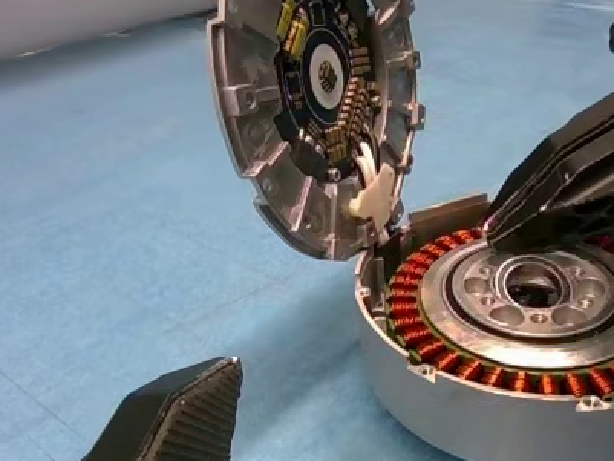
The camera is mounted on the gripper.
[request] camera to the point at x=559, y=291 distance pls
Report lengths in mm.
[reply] 153
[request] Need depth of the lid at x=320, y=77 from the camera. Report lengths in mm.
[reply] 157
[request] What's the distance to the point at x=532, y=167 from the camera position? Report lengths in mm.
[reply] 168
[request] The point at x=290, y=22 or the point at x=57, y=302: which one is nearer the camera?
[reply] point at x=290, y=22
